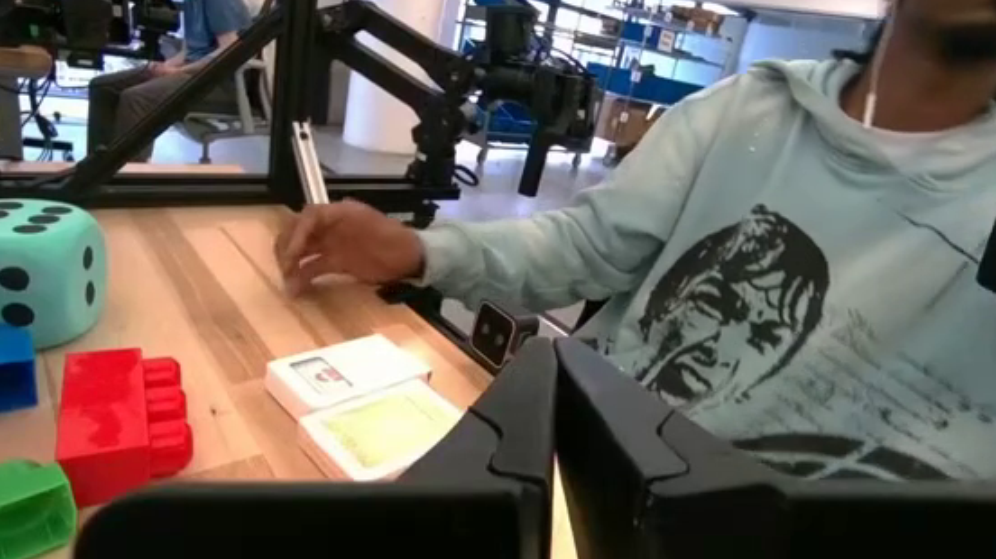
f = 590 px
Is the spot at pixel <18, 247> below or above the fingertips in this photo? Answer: Above.
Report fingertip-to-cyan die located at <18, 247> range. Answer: 38.7 cm.
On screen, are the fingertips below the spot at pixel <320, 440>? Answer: No.
